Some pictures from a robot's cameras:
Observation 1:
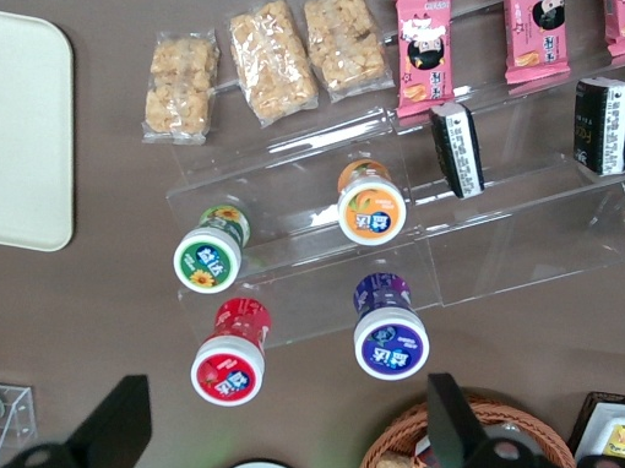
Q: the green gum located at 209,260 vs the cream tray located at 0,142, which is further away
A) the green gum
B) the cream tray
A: B
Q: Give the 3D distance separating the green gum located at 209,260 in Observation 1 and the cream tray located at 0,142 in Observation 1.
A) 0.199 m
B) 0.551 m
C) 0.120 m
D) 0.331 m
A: D
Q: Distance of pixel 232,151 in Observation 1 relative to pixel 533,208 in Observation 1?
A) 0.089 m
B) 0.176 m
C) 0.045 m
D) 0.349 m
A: D
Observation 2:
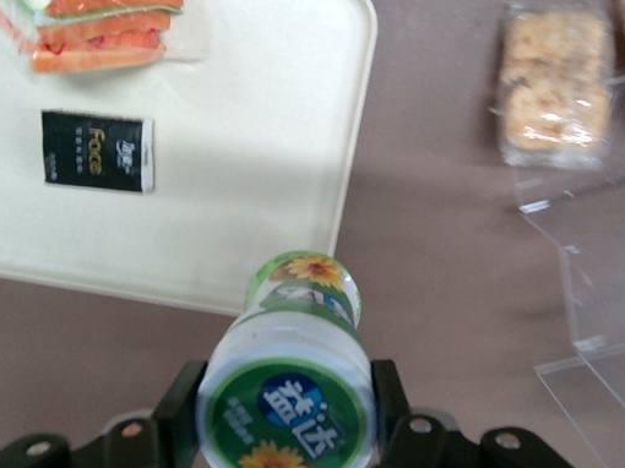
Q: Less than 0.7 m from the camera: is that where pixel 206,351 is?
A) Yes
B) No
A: A
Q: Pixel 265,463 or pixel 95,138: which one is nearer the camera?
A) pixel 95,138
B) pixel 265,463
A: B
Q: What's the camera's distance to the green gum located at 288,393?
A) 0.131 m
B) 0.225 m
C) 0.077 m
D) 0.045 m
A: A
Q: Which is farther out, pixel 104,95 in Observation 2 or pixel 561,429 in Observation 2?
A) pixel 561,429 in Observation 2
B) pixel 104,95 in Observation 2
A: A
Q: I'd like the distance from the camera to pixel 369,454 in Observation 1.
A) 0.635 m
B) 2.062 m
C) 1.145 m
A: A
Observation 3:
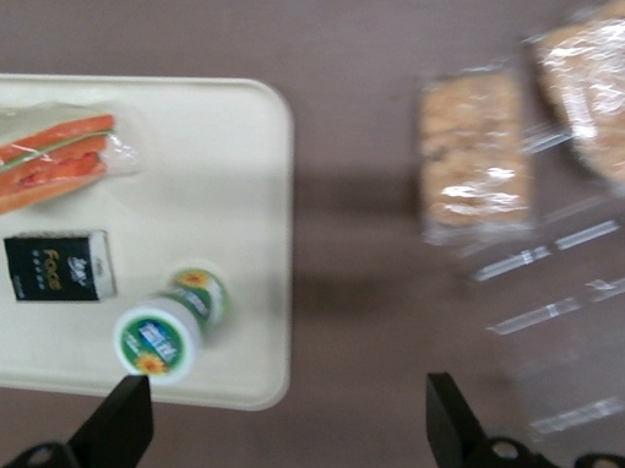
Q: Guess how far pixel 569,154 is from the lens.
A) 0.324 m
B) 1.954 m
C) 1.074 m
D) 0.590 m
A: A
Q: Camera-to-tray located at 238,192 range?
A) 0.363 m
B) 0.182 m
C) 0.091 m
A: A
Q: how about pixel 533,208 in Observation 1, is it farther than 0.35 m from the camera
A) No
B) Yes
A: B
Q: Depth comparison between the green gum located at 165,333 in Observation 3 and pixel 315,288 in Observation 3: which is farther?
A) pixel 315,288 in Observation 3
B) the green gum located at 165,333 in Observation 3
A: A
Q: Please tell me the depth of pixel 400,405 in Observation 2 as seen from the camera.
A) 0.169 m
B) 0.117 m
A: B
